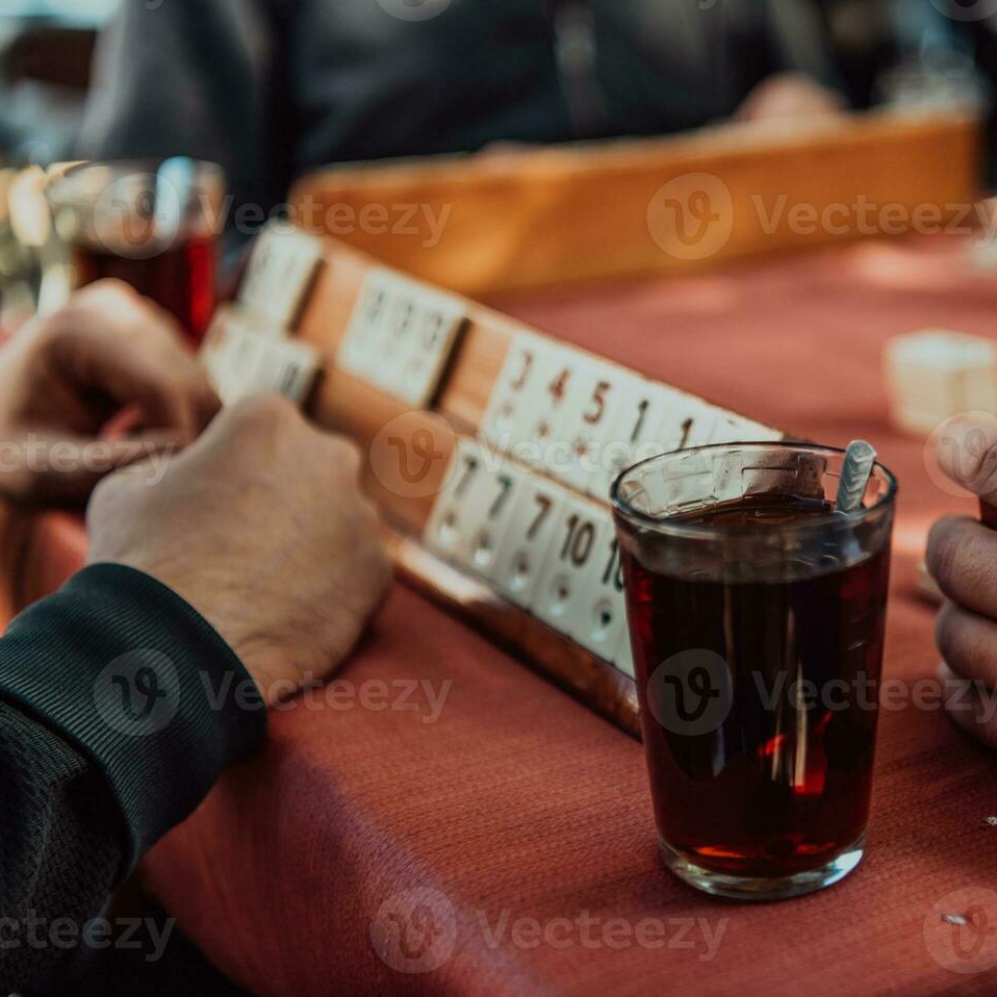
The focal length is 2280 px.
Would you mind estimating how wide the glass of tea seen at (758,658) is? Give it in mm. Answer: Just about 54 mm.
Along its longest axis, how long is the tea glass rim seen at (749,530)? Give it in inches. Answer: About 2.4 in.
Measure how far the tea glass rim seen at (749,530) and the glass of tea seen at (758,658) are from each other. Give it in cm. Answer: About 2.9 cm.
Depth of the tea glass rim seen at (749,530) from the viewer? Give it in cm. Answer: Depth: 47.8 cm.
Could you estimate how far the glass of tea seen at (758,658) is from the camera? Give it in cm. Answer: Its depth is about 48.8 cm.
